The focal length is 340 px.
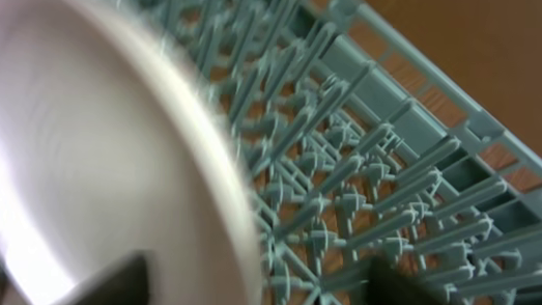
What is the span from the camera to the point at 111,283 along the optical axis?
73 millimetres

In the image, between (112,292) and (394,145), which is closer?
(112,292)

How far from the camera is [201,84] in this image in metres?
0.347

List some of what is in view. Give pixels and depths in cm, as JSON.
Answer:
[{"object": "plate", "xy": [53, 129], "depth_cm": 13.5}]

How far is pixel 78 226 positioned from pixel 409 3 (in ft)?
1.752

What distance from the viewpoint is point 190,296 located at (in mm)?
116

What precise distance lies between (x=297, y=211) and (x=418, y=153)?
0.184 metres

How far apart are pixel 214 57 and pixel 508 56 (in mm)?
402

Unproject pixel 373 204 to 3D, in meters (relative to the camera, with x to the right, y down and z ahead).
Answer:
(0.104, 0.053, 0.348)

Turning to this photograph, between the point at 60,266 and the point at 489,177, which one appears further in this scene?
the point at 489,177

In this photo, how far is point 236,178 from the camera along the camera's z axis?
0.314ft

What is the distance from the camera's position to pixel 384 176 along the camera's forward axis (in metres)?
0.373

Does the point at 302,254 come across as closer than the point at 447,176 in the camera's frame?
Yes

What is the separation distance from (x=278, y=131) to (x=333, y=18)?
14.2 cm

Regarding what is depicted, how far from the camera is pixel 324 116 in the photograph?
385mm

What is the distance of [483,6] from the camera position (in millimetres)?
461

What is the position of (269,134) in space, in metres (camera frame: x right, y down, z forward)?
(-0.002, -0.018, 0.342)

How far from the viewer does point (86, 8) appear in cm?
8.9
